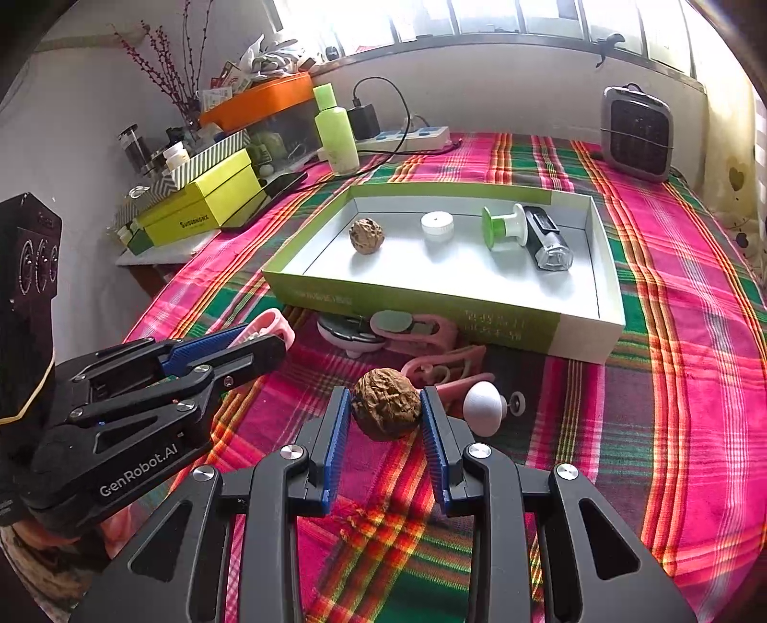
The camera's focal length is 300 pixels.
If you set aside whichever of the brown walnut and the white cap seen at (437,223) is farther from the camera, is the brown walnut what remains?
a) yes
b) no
a
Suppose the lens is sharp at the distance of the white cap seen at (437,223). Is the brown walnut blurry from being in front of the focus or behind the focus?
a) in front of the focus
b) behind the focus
a
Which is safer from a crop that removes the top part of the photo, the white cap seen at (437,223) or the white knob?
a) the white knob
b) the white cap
a
